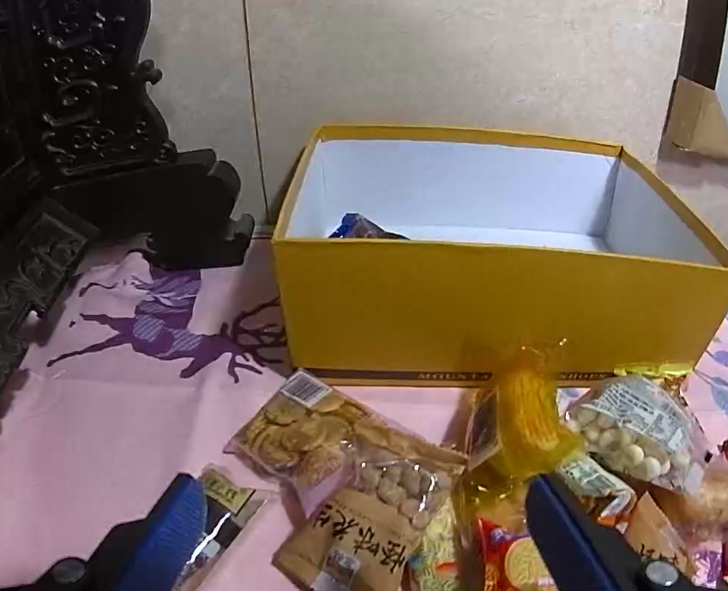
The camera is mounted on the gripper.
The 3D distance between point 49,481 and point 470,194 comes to 46 centimeters.
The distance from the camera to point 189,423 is 30 centimeters.
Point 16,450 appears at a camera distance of 26 centimeters.
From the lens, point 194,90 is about 42 centimeters away.
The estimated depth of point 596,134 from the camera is 46 centimeters.
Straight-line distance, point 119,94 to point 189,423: 29 centimeters.
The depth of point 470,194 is 47 centimeters.
